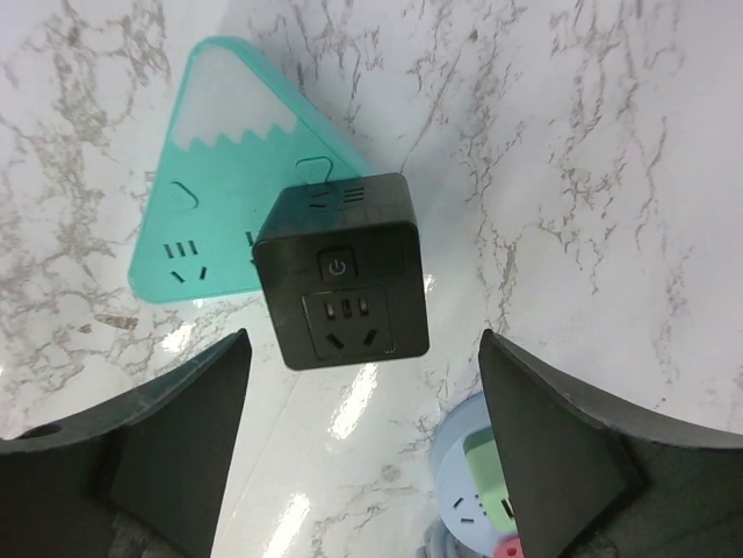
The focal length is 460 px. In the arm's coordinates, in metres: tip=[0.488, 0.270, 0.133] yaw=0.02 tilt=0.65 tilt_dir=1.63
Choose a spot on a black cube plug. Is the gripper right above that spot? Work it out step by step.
Black cube plug: pixel (339, 271)
Where the gripper would land: (365, 322)
Error right in the picture ≈ -0.009 m
Error up in the picture ≈ 0.021 m
Picture right, in the arm's axes = (cos(yaw), sin(yaw)) = (cos(0.02), sin(0.02)) = (1.000, 0.020)
Picture up, in the arm's axes = (-sin(yaw), cos(yaw)) = (-0.020, 1.000)
Move = error right × picture right + error up × picture up = -0.009 × (1.000, 0.020) + 0.021 × (-0.020, 1.000) = (-0.009, 0.021) m
Goal = tip + move = (0.488, 0.270) + (-0.009, 0.021) = (0.479, 0.291) m
Distance to move = √((-0.009)² + 0.021²) = 0.023 m
Lined up (within 0.02 m)? 0.023 ≥ 0.02, so no
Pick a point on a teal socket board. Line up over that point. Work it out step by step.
Teal socket board: pixel (215, 176)
Where the gripper would land: (365, 322)
Error right in the picture ≈ -0.069 m
Error up in the picture ≈ 0.054 m
Picture right, in the arm's axes = (cos(yaw), sin(yaw)) = (cos(0.02), sin(0.02)) = (1.000, 0.020)
Picture up, in the arm's axes = (-sin(yaw), cos(yaw)) = (-0.020, 1.000)
Move = error right × picture right + error up × picture up = -0.069 × (1.000, 0.020) + 0.054 × (-0.020, 1.000) = (-0.070, 0.053) m
Goal = tip + move = (0.488, 0.270) + (-0.070, 0.053) = (0.418, 0.323) m
Distance to move = √((-0.070)² + 0.053²) = 0.088 m
Lined up to begin with (within 0.02 m)? 0.088 ≥ 0.02, so no
